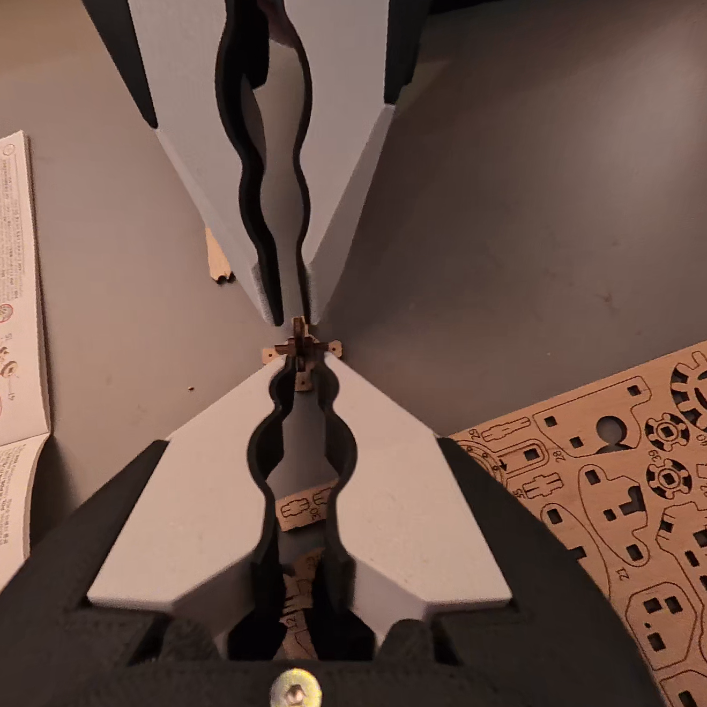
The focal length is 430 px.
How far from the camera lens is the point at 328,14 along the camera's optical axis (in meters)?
0.109

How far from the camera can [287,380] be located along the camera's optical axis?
0.123 meters

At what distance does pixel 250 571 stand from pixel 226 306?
123mm

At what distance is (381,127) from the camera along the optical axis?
4.67 inches

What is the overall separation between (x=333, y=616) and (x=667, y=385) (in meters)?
0.133

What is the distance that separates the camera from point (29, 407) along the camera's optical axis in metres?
0.153

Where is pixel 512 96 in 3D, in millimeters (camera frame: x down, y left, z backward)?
(-107, -64, -204)

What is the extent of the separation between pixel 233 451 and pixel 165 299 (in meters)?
0.107

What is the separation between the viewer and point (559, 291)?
170 mm

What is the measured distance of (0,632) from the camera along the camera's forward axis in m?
0.051

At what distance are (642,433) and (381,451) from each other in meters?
0.104

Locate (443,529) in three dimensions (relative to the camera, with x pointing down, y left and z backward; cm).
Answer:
(3.1, -1.5, -7.4)

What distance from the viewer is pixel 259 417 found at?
0.326 ft

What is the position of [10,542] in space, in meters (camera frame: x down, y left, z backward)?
(0.061, 0.111, -0.122)

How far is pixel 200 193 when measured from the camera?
0.125m

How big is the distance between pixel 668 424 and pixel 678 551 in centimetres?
3.9

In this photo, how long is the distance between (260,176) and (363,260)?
57mm

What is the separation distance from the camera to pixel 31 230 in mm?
184
